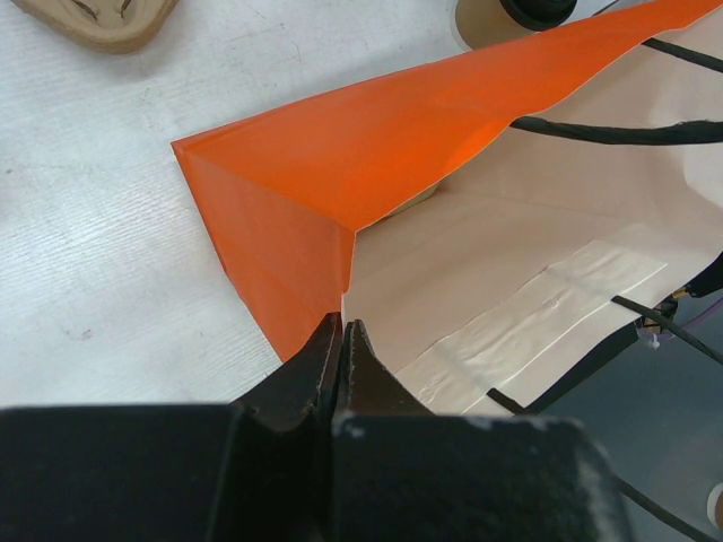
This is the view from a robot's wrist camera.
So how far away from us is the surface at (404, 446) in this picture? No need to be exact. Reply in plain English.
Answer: I'd estimate 31 mm.
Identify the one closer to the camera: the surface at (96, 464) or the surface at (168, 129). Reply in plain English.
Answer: The surface at (96, 464), by the look of it.
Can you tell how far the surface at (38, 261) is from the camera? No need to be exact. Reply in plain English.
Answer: Estimated at 327 mm.
